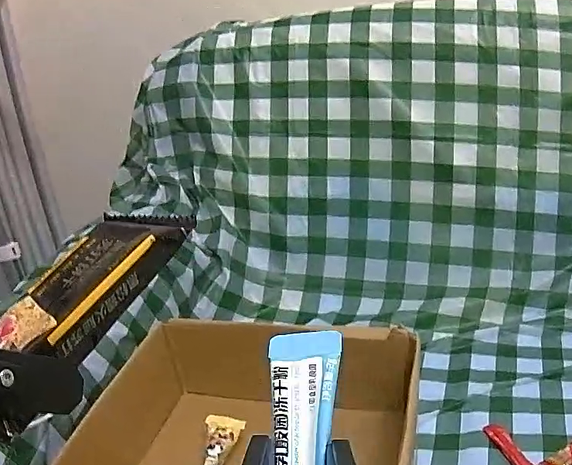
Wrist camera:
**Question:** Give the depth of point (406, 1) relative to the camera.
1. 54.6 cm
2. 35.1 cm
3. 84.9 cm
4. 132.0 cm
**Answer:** 3. 84.9 cm

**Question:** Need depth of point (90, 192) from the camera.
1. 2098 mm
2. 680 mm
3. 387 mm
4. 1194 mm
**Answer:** 4. 1194 mm

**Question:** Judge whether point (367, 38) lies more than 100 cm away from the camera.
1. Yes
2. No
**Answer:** 2. No

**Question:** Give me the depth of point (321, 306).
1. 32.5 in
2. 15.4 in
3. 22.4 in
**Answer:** 1. 32.5 in

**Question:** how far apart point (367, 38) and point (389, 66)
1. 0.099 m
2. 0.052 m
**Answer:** 2. 0.052 m

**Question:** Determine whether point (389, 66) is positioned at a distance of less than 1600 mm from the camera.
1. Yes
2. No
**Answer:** 1. Yes

